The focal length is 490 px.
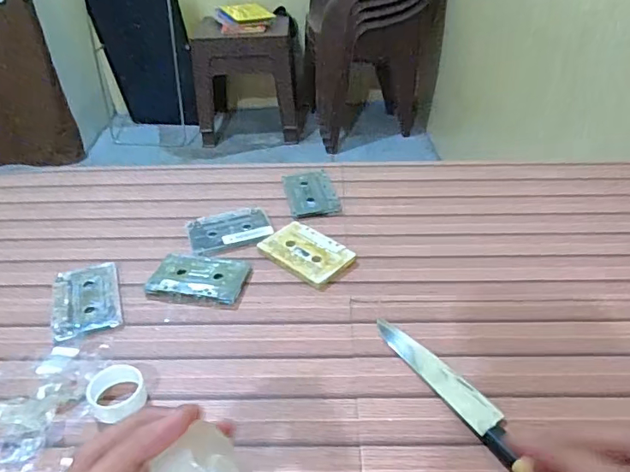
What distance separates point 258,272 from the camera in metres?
0.528

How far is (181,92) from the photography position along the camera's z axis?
2432mm

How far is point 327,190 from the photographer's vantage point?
2.148 feet

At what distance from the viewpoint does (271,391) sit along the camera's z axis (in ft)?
1.333

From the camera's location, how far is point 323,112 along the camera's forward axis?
95.08 inches

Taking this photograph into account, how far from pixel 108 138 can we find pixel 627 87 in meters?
2.302

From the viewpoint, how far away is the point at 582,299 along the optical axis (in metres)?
0.509

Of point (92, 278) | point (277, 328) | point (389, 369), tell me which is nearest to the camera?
point (389, 369)

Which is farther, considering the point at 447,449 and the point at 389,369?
the point at 389,369

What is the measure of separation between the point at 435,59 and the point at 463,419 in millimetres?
2419

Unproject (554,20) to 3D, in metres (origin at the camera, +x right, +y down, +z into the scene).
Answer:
(0.612, -0.553, 1.248)

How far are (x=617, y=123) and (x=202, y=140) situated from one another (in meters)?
1.961

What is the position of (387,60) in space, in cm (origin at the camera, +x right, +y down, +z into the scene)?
(36.6, -89.1, 246.9)

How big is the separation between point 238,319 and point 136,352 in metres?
0.098

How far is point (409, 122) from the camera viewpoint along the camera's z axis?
264.3cm

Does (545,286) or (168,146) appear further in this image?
(168,146)

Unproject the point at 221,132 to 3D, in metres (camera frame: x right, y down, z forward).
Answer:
(-0.495, -0.544, 2.573)

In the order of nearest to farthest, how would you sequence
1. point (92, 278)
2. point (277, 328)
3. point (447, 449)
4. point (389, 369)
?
1. point (447, 449)
2. point (389, 369)
3. point (277, 328)
4. point (92, 278)

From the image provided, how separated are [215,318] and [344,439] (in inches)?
7.05

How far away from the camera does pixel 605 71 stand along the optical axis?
3.420ft

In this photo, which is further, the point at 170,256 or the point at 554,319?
the point at 170,256

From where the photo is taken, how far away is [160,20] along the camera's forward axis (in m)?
2.261

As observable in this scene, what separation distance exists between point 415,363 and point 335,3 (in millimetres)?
2112
